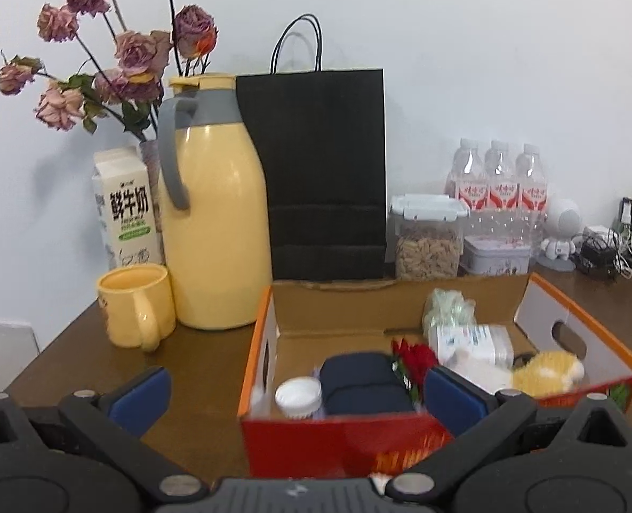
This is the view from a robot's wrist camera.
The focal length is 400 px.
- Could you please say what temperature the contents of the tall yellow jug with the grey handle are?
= I'm sorry, but I can't tell the temperature of anything inside the jug from a photo.
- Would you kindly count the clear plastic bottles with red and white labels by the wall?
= Three bottles.
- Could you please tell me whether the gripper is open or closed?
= The gripper is open, with a wide gap between its two fingers.
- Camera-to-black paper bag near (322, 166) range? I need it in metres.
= 0.577
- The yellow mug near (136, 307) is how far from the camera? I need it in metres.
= 0.408
